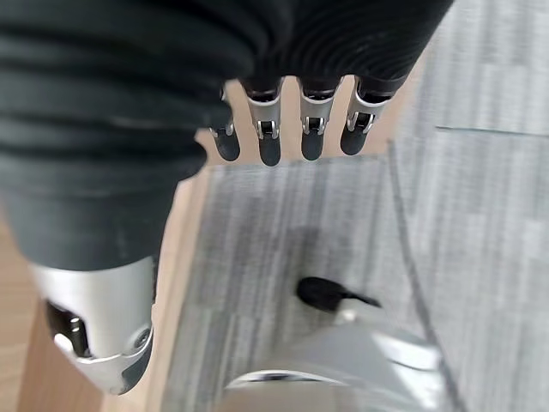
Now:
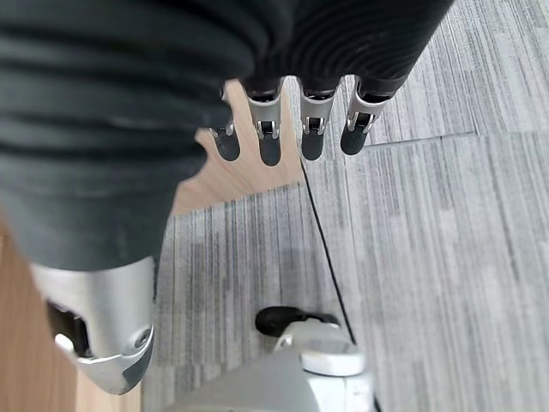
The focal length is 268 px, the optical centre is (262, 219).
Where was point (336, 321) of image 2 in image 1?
[381, 307]
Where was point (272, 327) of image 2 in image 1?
[314, 297]
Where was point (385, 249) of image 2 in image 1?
[453, 247]
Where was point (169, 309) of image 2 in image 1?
[215, 256]
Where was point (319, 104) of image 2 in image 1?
on the gripper
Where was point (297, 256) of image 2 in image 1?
[353, 233]
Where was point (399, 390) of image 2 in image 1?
hidden
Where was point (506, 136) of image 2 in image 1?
out of view
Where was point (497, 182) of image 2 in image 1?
out of view
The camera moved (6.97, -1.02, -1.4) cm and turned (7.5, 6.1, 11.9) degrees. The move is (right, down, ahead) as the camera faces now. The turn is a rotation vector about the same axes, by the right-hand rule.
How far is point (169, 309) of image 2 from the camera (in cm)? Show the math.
In image 1: (215, 256)
Lens distortion: small
With the camera's turn undone = (215, 256) rotated by (-7.5, -6.1, -11.9) degrees = (196, 306)
Parallax in x = 196 − 169 = 27 px
Pixels from centre = 196 − 262 = -66 px
Depth = (focal length × move right − pixels from centre × move ahead) ÷ parallax = (268 × 6.97 − (-66) × (-1.4)) ÷ 27 = (1867.96 − 92.4) ÷ 27 = 1775.56 ÷ 27 = 65.8 cm
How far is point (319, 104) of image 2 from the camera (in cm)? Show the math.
In image 1: it moves with the camera, so can't triangulate
Estimated depth ≈ 13.7 cm
